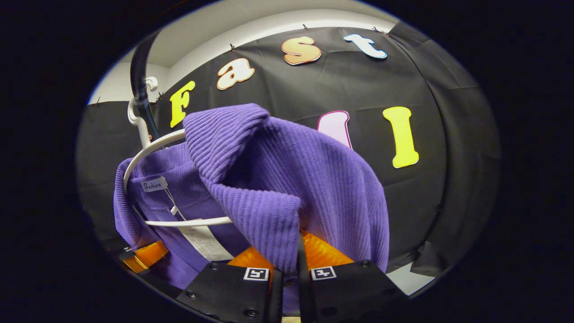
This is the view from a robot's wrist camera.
Between the spot at pixel 266,78 and the spot at pixel 184,103, the greater distance from the camera belongs to the spot at pixel 184,103.
The estimated depth of the spot at pixel 312,111 from the camera is 52.5cm.
The distance from the spot at pixel 358,85 to the spot at pixel 312,111 is 26.0cm.
The depth of the spot at pixel 202,86 is 61.3cm.
Between the spot at pixel 358,85 and the spot at pixel 217,96, the one that comes first in depth is the spot at pixel 358,85.
In camera coordinates, the spot at pixel 347,94 has a depth of 48.5cm.
The Euclidean distance from the spot at pixel 266,78 to the spot at pixel 184,103 measures 55.2cm.
